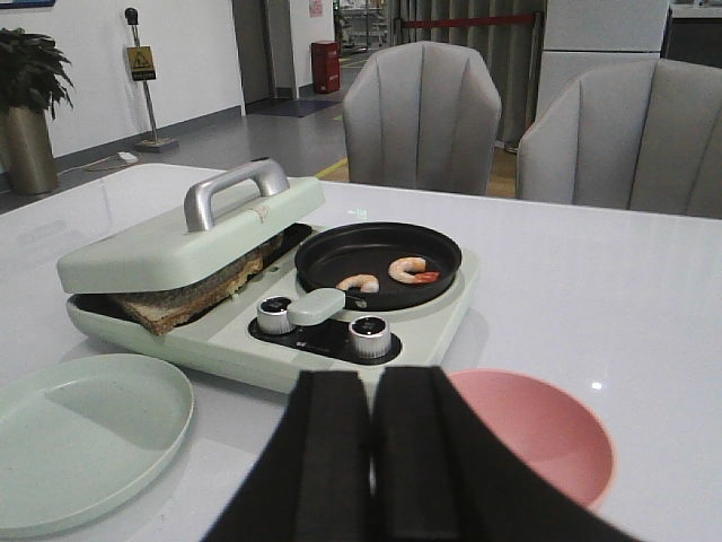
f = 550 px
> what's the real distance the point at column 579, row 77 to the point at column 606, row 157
~7 in
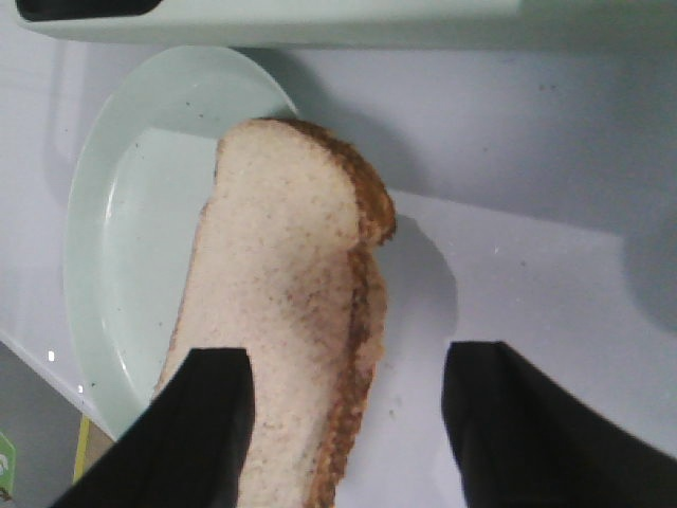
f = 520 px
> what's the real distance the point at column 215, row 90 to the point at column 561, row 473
~8 in
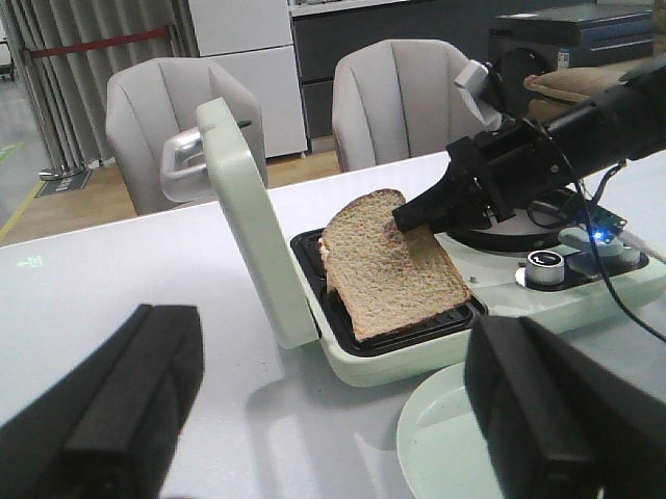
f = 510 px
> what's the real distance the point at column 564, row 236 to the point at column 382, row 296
~7 in
